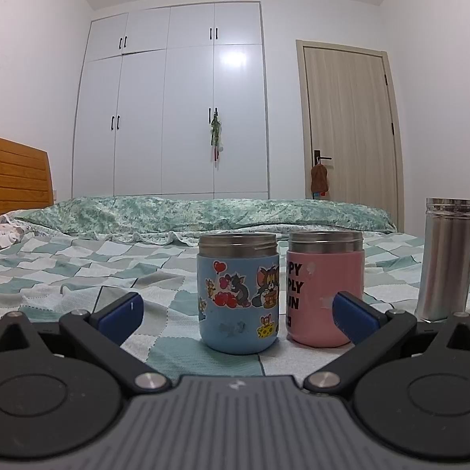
### With the gripper opened to 7 inches, will the blue cartoon cup at (x=237, y=292) fit between the fingers?
[A] Yes [B] No
A

### The blue cartoon cup at (x=237, y=292), length end to end?
[A] 3.1 inches [B] 4.5 inches [C] 2.1 inches
B

### Which one's nearer, the pink cup at (x=324, y=287) or the rolled green quilt at (x=199, y=214)?
[A] the pink cup [B] the rolled green quilt
A

